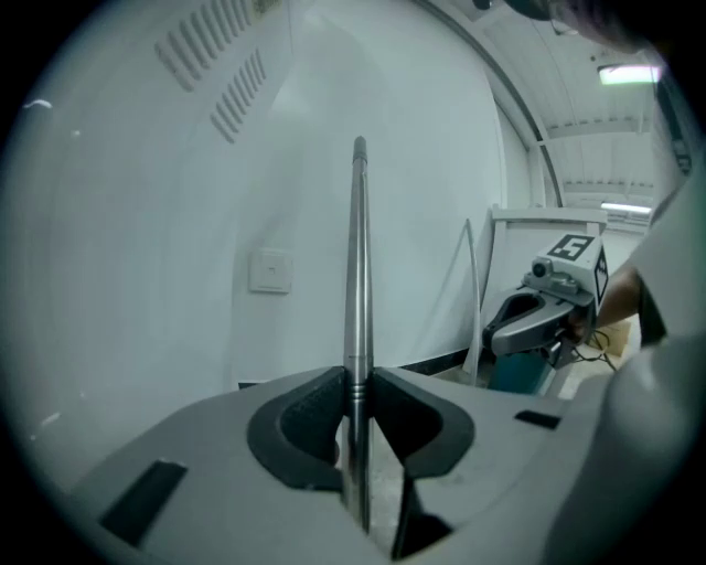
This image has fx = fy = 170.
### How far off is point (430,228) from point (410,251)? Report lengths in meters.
0.109

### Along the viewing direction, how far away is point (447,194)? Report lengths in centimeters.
49.5

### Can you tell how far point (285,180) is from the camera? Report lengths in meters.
0.305

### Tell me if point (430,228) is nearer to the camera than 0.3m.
no

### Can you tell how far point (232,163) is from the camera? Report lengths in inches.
9.9

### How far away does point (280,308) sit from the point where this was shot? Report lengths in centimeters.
35.5

